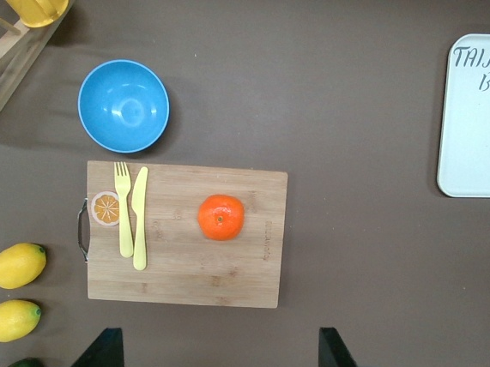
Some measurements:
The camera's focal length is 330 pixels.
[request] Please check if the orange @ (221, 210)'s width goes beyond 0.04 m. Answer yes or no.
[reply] yes
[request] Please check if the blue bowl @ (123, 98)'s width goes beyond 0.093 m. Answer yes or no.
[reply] yes
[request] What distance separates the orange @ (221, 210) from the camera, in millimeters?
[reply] Depth: 504 mm.
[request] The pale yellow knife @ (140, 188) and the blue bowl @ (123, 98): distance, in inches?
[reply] Roughly 5.7 in in a straight line.
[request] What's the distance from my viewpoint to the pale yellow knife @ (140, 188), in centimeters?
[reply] Somewhere near 54.4 cm.
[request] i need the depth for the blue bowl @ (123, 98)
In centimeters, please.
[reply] Somewhere near 52.6 cm.
